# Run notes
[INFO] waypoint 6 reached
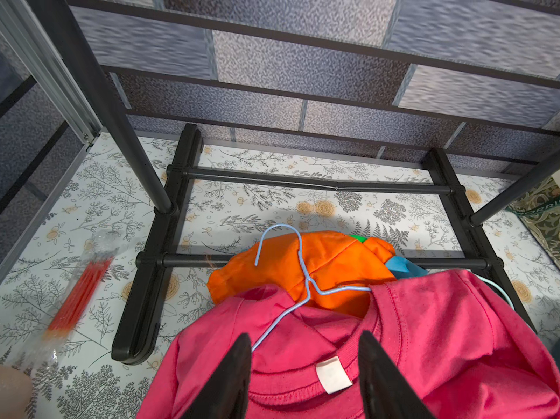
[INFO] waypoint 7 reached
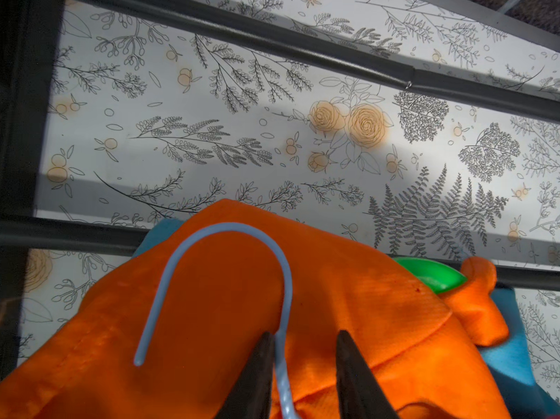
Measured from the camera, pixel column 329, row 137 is 21.1 centimeters away.
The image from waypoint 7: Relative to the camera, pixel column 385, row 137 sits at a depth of 21.6 centimeters.
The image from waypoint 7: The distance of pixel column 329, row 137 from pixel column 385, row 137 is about 5.5 centimeters.
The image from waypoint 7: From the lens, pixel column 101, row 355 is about 10.0 centimeters away.
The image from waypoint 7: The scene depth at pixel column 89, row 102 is 19.4 centimeters.
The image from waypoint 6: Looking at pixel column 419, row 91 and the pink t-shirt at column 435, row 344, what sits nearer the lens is the pink t-shirt at column 435, row 344.
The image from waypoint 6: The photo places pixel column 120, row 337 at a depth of 29.8 centimeters.
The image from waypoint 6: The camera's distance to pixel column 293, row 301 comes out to 25.5 centimeters.
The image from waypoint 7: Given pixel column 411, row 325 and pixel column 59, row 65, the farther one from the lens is pixel column 59, row 65.
